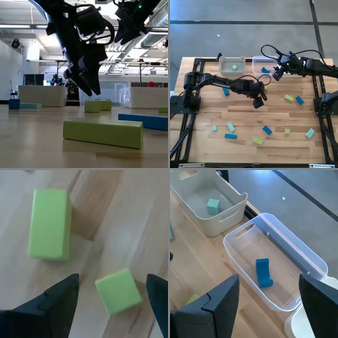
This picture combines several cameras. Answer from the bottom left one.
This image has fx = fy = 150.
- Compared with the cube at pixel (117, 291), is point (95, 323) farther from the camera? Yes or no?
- yes
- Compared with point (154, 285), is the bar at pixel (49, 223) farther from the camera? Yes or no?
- yes
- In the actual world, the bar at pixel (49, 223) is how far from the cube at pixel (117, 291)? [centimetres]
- 7.8 centimetres
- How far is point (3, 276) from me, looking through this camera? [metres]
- 0.150 metres
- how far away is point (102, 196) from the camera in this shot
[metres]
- 0.154 metres
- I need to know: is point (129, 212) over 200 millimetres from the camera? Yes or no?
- no
